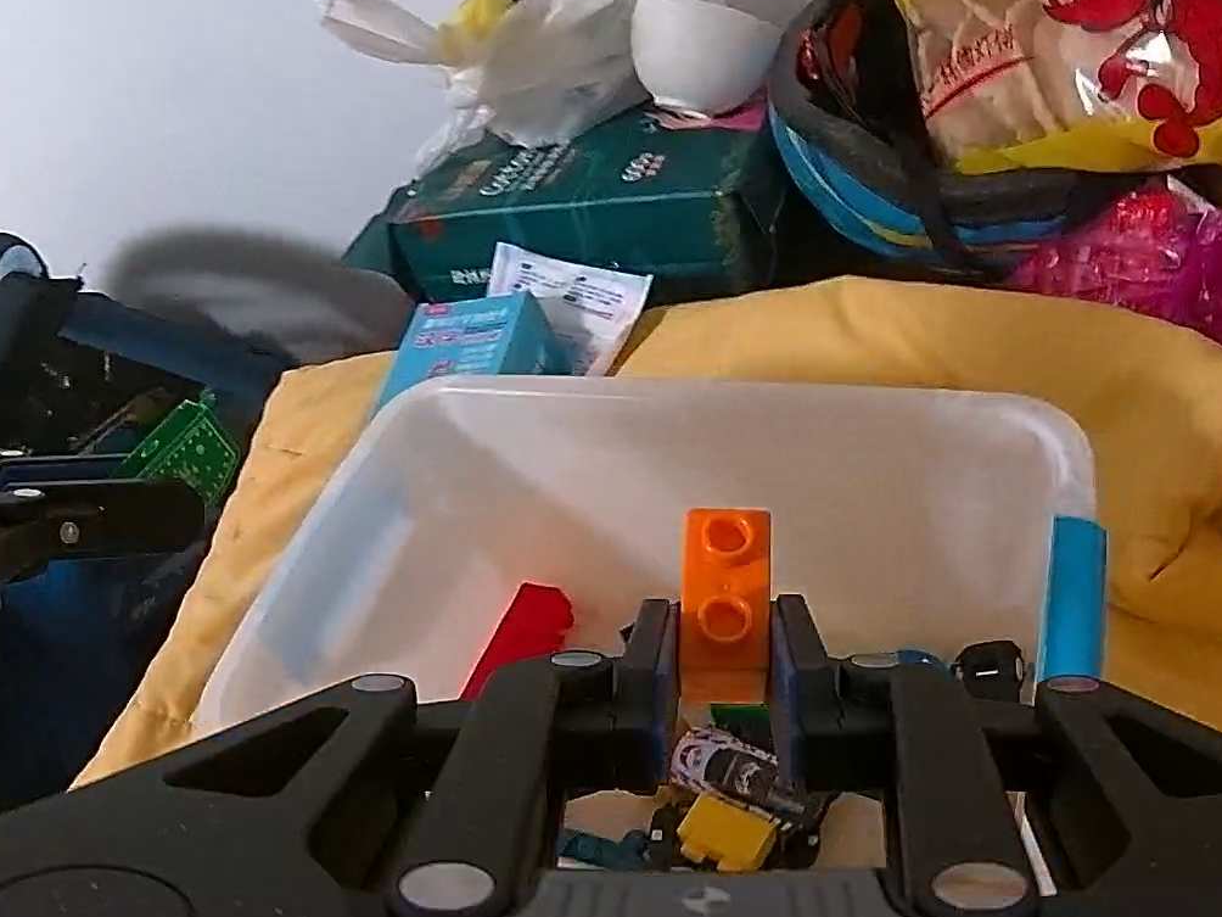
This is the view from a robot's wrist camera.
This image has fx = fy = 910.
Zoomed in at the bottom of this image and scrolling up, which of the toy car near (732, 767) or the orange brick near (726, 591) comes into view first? the toy car
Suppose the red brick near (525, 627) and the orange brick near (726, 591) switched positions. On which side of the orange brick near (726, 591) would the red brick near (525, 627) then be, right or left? right
